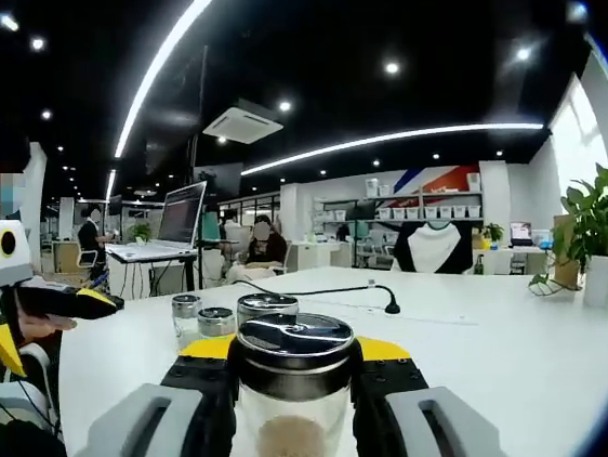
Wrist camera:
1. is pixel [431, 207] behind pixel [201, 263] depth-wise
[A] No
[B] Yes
B
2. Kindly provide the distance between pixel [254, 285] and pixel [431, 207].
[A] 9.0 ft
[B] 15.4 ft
B
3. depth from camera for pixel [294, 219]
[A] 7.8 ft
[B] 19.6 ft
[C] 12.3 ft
B
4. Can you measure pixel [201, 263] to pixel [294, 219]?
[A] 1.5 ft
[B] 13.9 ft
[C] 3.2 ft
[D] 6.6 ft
B
